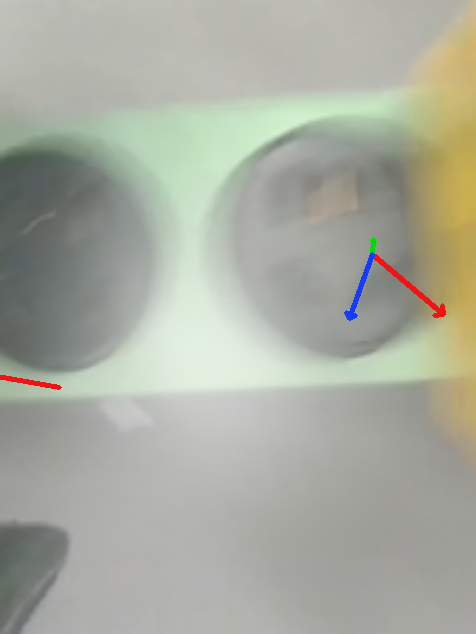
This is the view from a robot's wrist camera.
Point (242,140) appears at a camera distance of 15.3 cm.
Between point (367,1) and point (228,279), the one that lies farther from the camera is point (367,1).
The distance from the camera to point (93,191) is 15.3 cm.
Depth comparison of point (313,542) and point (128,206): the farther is point (313,542).
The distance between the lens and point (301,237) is 14.8 cm.
